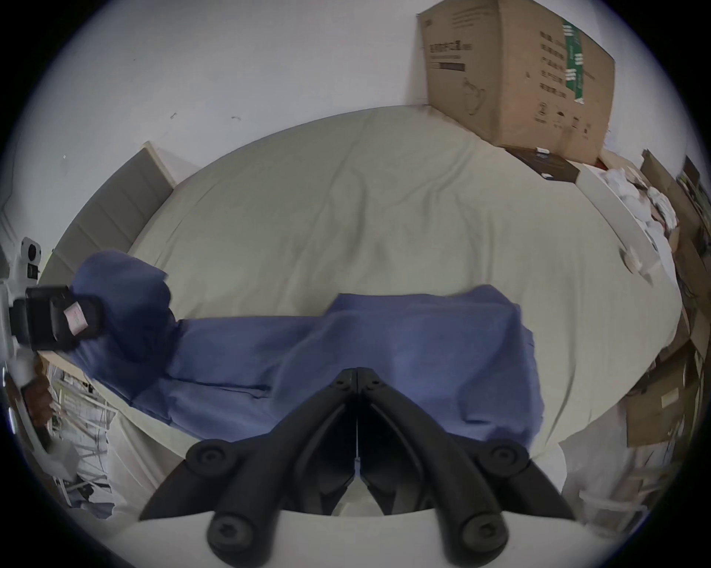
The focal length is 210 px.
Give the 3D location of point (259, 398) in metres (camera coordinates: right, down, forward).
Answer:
(-0.088, 0.105, 0.162)

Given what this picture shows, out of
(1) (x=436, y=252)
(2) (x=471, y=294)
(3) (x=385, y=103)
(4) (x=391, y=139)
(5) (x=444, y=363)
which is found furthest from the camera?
(3) (x=385, y=103)

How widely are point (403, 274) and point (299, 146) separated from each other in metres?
0.57

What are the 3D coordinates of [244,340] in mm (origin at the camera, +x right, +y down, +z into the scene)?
(-117, 59, 197)

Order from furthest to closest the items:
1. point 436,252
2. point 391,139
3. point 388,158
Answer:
point 391,139 → point 388,158 → point 436,252

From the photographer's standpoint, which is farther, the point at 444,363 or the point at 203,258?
the point at 203,258

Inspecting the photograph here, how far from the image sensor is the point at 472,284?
8.00 inches

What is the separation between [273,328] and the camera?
20.1 centimetres

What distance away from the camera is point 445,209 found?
27.3cm

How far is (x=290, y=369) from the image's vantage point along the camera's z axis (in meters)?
0.16

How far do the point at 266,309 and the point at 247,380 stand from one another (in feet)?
0.29

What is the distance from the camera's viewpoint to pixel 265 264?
0.28m

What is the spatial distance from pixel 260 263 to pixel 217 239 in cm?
16.4

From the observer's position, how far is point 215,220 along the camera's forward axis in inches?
15.73

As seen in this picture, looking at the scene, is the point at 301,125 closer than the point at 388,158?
No

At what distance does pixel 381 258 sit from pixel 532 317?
184 millimetres

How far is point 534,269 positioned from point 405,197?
0.21 metres

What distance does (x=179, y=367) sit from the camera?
19.6 centimetres

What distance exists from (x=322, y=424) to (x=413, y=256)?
0.686ft

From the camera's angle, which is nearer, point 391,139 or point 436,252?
point 436,252

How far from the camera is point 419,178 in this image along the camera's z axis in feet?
1.07

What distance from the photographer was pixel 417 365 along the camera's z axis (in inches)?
5.59

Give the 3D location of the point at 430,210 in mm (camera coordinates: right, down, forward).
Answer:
(106, -104, 275)
